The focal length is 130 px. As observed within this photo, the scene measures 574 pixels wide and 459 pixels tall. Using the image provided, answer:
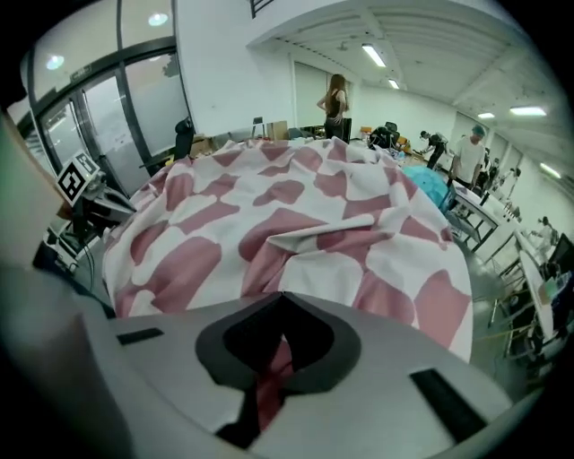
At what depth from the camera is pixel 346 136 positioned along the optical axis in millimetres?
4217

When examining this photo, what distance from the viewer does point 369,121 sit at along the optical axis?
4.453m

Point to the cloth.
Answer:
[296, 216]

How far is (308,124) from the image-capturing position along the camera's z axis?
3482 mm

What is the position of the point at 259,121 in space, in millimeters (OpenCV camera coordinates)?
(-444, -1820, 1955)

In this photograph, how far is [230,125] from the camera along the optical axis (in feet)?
6.777

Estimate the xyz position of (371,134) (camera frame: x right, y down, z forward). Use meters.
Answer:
(1.032, -1.118, 1.266)

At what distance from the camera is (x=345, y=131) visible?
4090 mm

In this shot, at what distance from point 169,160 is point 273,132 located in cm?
179.7

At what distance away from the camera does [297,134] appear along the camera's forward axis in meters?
2.960

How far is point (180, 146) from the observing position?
1.229 meters

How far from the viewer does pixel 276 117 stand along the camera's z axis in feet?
8.446
